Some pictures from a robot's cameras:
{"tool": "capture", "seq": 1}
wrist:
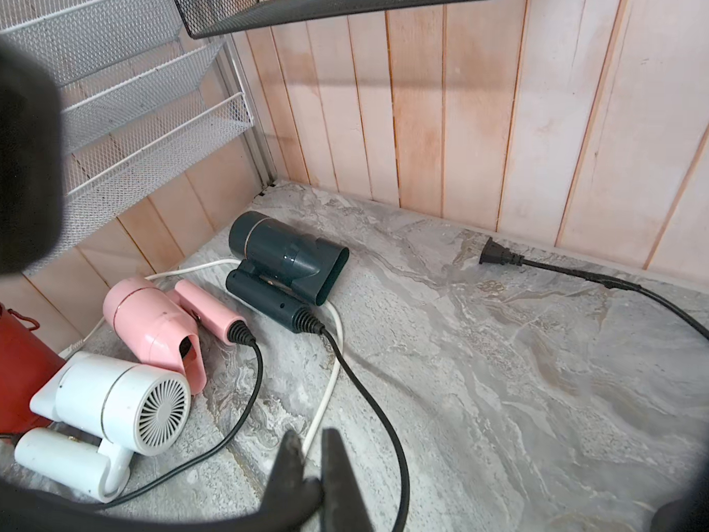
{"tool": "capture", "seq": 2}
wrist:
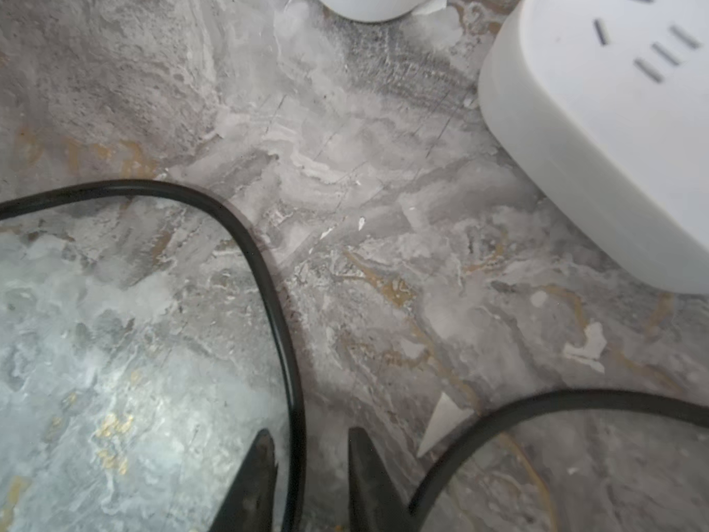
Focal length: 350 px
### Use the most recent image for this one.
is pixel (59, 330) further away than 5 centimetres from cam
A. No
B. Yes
B

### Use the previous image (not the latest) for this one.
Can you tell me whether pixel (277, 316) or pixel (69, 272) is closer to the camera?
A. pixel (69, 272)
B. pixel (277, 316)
B

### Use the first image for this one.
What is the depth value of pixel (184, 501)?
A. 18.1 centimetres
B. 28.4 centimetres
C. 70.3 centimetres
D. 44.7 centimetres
B

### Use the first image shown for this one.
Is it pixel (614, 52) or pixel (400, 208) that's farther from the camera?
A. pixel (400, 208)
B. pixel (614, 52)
A

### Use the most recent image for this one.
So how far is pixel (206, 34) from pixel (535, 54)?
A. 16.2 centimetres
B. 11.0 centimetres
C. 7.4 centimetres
B

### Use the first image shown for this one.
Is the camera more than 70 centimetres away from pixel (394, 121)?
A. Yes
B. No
B

